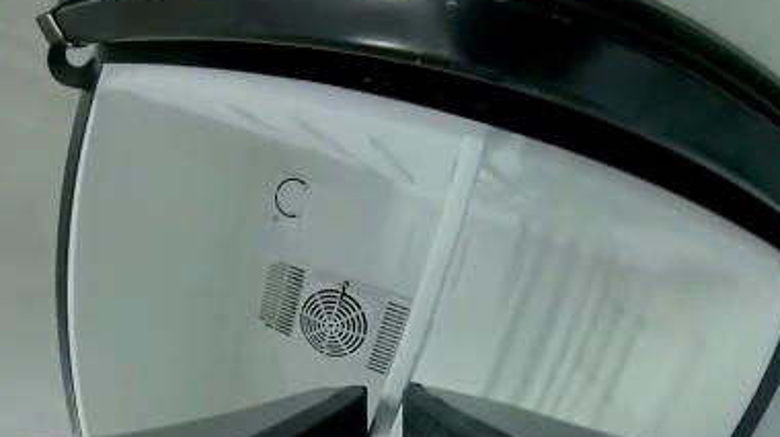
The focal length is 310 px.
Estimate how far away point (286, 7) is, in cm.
8.2
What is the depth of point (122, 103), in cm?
16.7
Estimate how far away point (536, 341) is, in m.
0.30
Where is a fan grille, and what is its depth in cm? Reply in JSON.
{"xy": [333, 325], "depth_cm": 34.5}
